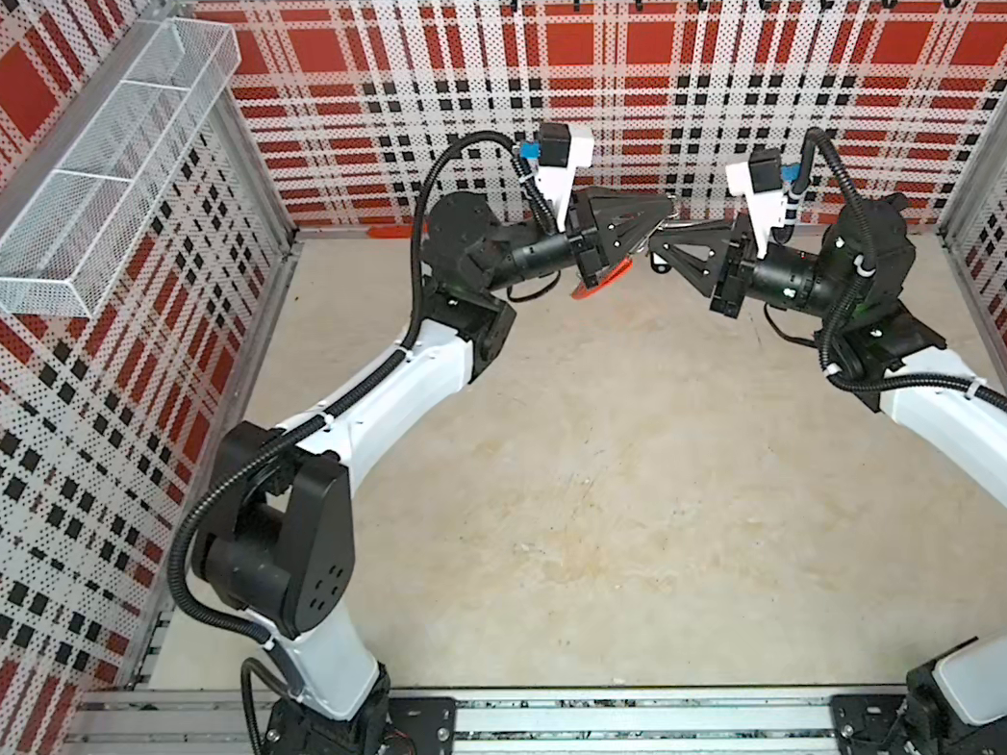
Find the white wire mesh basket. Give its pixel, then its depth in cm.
(66, 249), 70.3 cm
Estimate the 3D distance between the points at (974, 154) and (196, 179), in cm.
121.9
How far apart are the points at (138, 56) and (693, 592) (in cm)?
92.9
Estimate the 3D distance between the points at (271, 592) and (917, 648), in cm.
71.2
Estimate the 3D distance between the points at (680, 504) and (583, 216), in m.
0.465
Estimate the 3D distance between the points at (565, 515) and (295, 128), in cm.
73.9
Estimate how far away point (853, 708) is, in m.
0.759
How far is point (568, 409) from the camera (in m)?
1.018
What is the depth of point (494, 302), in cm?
65.7
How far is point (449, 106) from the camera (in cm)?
110.6
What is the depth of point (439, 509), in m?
0.925
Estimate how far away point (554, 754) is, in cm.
74.1
